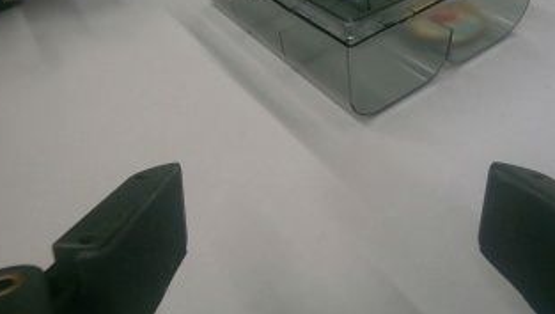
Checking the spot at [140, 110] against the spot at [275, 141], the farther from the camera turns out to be the spot at [140, 110].
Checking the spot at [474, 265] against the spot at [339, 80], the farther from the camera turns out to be the spot at [339, 80].
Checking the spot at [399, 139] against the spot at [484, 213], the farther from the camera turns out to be the spot at [399, 139].
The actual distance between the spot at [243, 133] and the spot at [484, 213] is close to 0.124 meters.
